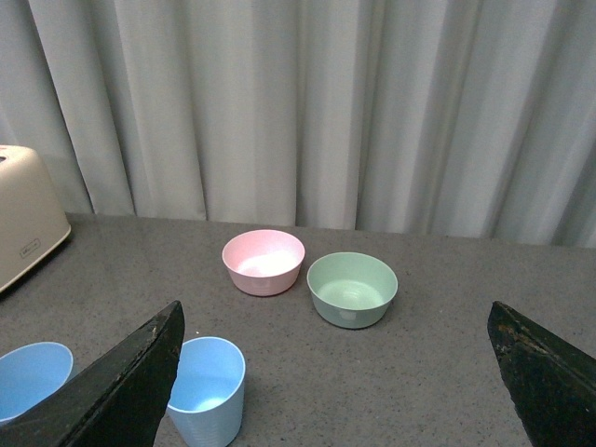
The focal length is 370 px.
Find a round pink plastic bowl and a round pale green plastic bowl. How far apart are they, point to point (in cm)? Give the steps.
Round pink plastic bowl: at (264, 260), depth ≈ 59.3 cm
Round pale green plastic bowl: at (352, 286), depth ≈ 53.5 cm
Difference across the image ≈ 13.7 cm
Depth difference = 59.3 − 53.5 = 5.8 cm
Total distance = √(difference across the image² + depth difference²) = √(13.7² + 5.8²) = 14.9 cm
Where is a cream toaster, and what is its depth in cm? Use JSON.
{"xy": [33, 223], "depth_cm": 55.6}
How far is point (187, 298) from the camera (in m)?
0.518
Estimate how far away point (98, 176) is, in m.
0.667
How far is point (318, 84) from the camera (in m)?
0.590
